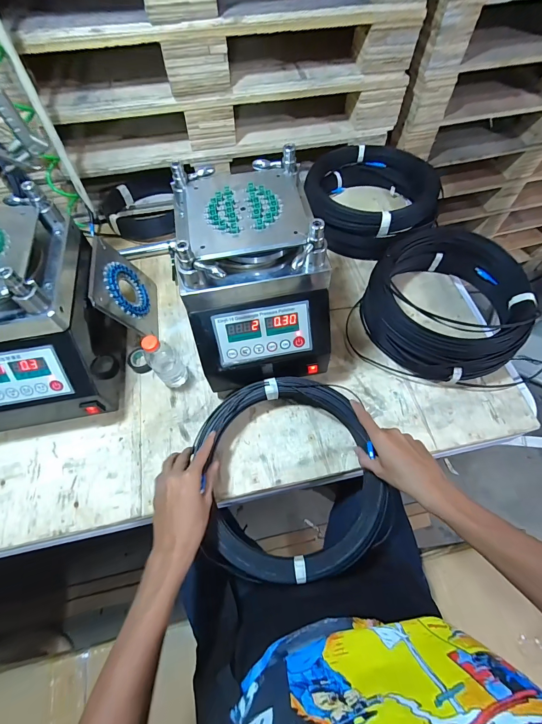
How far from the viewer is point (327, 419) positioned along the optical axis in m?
0.607

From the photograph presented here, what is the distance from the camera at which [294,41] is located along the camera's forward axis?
33.20 inches

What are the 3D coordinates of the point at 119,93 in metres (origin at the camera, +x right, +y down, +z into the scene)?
(-0.350, -0.617, 0.756)

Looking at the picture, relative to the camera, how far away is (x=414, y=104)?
2.849ft

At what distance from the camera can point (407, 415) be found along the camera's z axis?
23.78 inches

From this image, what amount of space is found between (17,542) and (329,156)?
3.360ft

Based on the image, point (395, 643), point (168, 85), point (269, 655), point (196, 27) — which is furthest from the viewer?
point (168, 85)

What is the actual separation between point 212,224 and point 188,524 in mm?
413

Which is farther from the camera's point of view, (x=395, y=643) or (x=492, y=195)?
(x=492, y=195)

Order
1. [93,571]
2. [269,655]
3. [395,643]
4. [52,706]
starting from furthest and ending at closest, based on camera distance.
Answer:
[93,571], [52,706], [269,655], [395,643]

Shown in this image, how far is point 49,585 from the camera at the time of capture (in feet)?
4.254

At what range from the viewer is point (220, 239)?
45.5cm

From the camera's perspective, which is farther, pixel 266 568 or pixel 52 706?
pixel 52 706

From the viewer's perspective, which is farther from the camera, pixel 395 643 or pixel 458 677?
pixel 395 643

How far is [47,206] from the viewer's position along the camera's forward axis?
0.518 metres

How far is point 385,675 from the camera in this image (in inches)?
11.58

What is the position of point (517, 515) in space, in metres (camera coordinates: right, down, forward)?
(0.881, 0.548, 1.171)

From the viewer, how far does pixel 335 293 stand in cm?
73.5

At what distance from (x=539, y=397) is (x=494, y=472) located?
1.305 ft

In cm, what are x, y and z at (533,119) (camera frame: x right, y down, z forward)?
(79.7, -73.4, 99.5)

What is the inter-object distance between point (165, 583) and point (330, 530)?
34.5 cm

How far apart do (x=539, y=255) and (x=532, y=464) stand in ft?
3.108

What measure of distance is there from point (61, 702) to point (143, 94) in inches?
46.78
